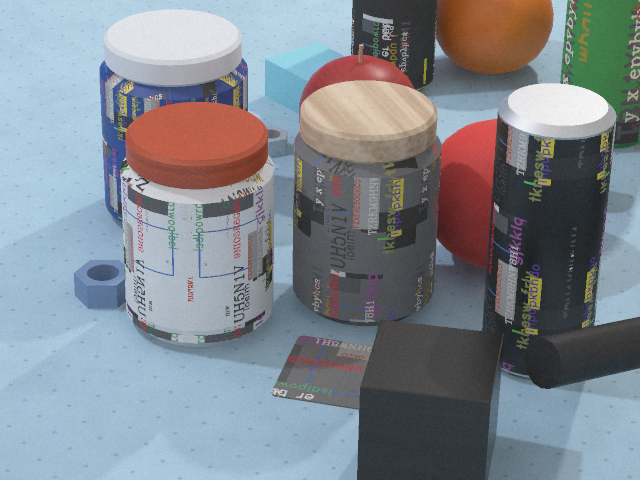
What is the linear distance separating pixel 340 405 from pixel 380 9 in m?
0.35

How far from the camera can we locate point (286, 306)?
91.3 centimetres

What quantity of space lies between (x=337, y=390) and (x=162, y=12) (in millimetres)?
251

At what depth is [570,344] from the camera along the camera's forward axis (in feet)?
2.46

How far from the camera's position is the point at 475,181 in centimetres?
90.5

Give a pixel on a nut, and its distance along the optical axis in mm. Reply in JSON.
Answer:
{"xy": [101, 284], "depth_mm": 902}

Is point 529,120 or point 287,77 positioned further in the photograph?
point 287,77

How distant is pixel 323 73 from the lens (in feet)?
3.35

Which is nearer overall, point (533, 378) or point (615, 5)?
point (533, 378)

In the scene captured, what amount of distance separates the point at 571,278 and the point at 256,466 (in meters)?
0.17

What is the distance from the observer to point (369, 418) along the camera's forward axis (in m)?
0.76

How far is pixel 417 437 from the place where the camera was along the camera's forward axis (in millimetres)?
760

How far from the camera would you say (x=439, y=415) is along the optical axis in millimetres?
753

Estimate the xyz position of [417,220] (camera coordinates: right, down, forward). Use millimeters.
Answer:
(47, -9, 873)

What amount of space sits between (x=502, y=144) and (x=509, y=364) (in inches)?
4.36

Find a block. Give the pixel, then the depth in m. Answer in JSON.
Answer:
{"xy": [429, 403], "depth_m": 0.751}

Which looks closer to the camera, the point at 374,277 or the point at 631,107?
the point at 374,277

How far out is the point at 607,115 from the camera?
0.80 meters

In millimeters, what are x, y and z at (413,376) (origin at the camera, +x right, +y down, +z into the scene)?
(39, 57, 761)
